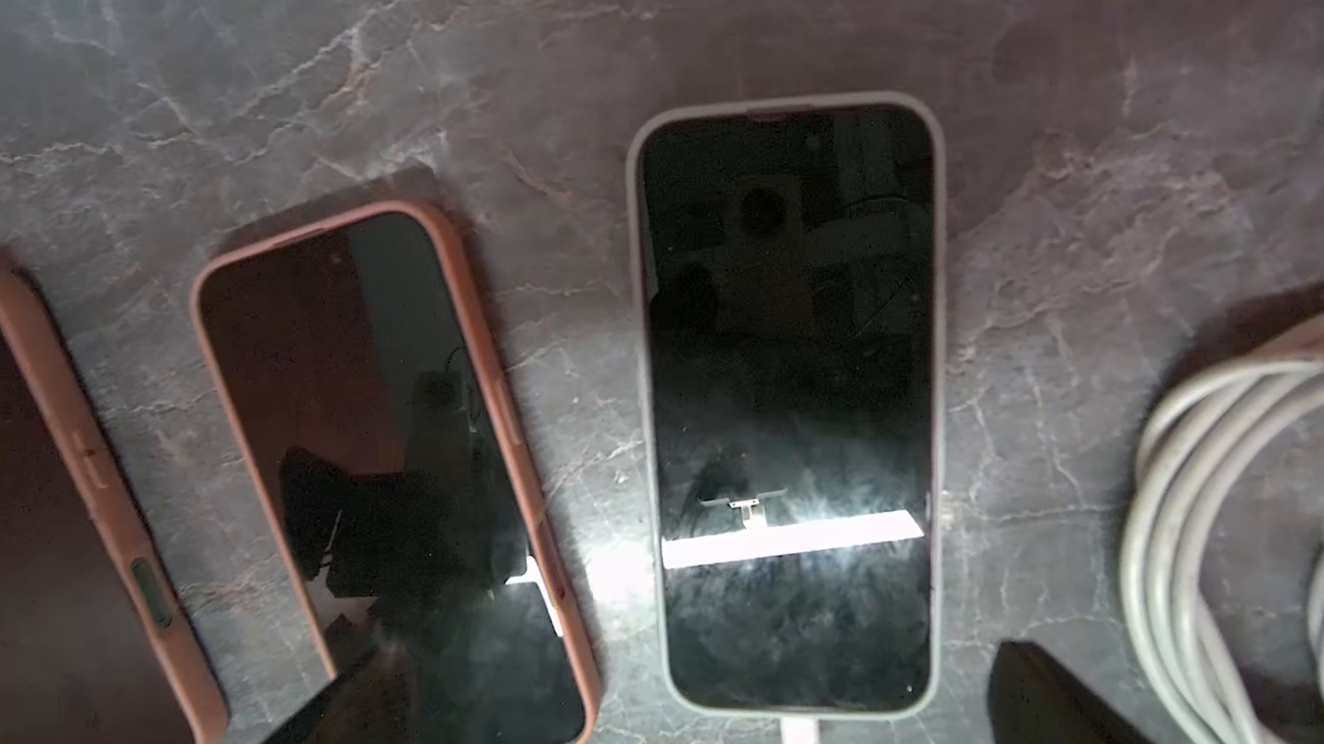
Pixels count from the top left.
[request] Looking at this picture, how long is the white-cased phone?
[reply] 149 millimetres
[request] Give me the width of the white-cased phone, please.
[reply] 74 millimetres
